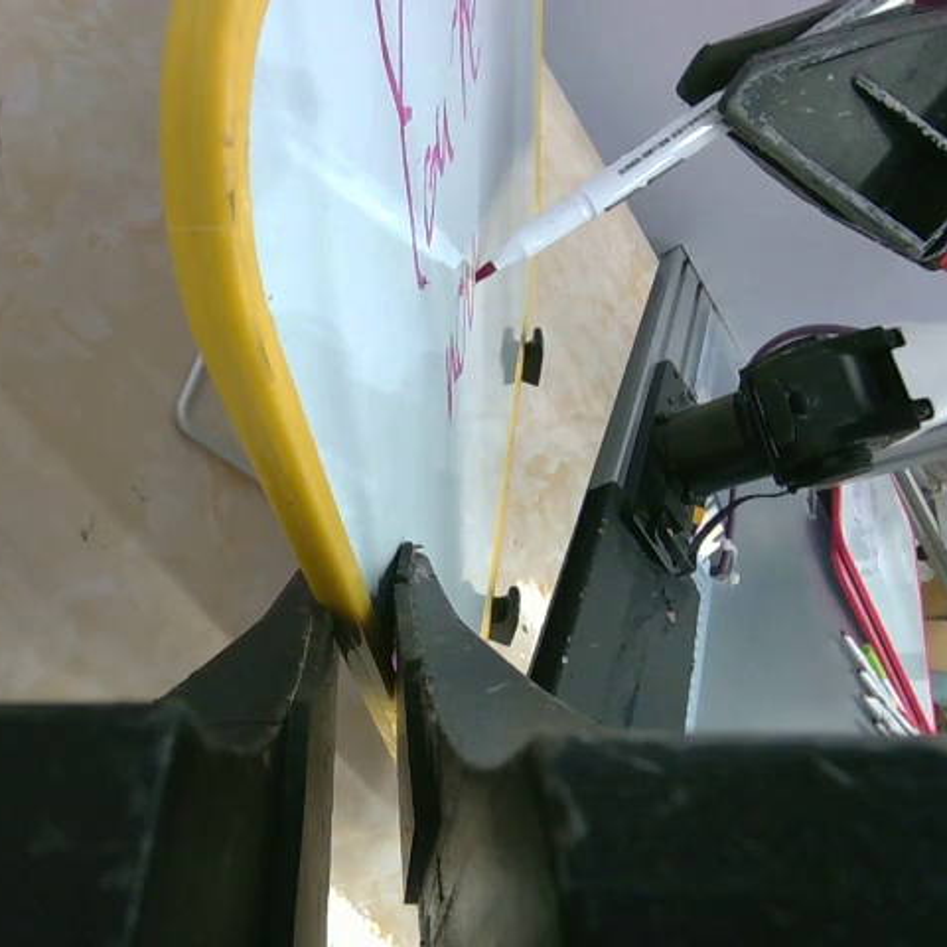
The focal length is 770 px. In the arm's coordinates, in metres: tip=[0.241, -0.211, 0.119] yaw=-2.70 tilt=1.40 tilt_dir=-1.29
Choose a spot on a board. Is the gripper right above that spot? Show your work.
Board: pixel (352, 143)
Where the gripper would land: (110, 667)
Error right in the picture ~ -0.052 m, ignoring height (the point only appears right of the landing spot because of the viewpoint)
Error up in the picture ~ 0.029 m
Picture right, in the arm's axes = (cos(yaw), sin(yaw)) = (cos(-2.70), sin(-2.70)) = (-0.904, -0.427)
Picture up, in the arm's axes = (-sin(yaw), cos(yaw)) = (0.427, -0.904)
Move = error right * picture right + error up * picture up = -0.052 * (-0.904, -0.427) + 0.029 * (0.427, -0.904) = (0.059, -0.004) m
New position = tip + move = (0.241, -0.211) + (0.059, -0.004) = (0.300, -0.215) m
Length of the move = sqrt(0.059**2 + (-0.004)**2) = 0.059 m
Lined up (within 0.02 m)? 0.059 >= 0.02, so no
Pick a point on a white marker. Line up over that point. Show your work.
White marker: pixel (701, 127)
Where the gripper would land: (110, 667)
Error right in the picture ~ 0.061 m
Error up in the picture ~ 0.120 m
Picture right, in the arm's axes = (cos(yaw), sin(yaw)) = (cos(-2.70), sin(-2.70)) = (-0.904, -0.427)
Picture up, in the arm's axes = (-sin(yaw), cos(yaw)) = (0.427, -0.904)
Move = error right * picture right + error up * picture up = 0.061 * (-0.904, -0.427) + 0.120 * (0.427, -0.904) = (-0.004, -0.135) m
New position = tip + move = (0.241, -0.211) + (-0.004, -0.135) = (0.237, -0.346) m
Length of the move = sqrt((-0.004)**2 + (-0.135)**2) = 0.135 m
Lined up before moving (within 0.02 m)? 0.135 >= 0.02, so no
